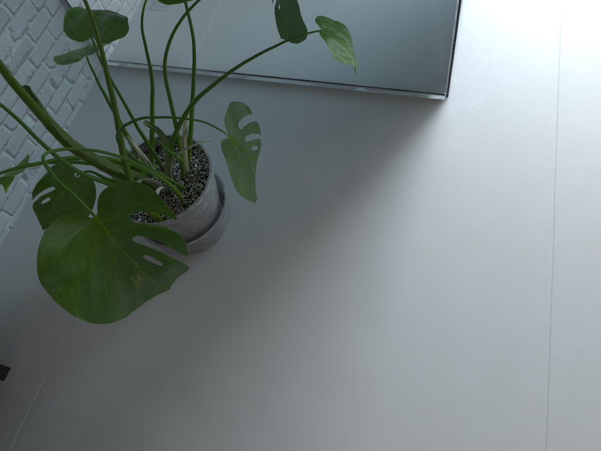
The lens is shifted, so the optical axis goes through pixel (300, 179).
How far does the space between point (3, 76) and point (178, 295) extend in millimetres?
837

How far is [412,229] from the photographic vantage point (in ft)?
5.23

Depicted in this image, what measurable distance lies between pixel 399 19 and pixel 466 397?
1077 mm

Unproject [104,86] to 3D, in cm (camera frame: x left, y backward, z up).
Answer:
(80, -212, 38)

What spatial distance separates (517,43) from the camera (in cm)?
190

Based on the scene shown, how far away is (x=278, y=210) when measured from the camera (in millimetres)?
1699

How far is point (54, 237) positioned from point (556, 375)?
4.05 feet

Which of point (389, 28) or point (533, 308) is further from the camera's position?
point (389, 28)

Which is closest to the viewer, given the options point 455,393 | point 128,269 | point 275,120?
point 128,269

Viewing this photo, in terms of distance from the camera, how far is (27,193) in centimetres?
188

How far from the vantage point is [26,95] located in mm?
1053

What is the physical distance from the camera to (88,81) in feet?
6.90

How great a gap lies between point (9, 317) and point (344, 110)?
130cm

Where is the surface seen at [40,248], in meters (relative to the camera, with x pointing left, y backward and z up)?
(0.39, -0.78, -0.10)

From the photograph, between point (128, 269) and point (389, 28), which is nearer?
point (128, 269)

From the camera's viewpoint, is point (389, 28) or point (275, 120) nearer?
point (389, 28)

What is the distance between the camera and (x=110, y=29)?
1262 mm

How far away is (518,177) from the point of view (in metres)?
1.63

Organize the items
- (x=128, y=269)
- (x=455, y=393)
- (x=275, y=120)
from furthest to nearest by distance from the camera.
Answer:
(x=275, y=120) > (x=455, y=393) > (x=128, y=269)

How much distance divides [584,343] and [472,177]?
22.2 inches

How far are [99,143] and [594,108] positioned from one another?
176 centimetres

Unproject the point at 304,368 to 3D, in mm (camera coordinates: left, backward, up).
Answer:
(-12, -1433, -523)

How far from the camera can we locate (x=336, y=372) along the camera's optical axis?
4.65 ft
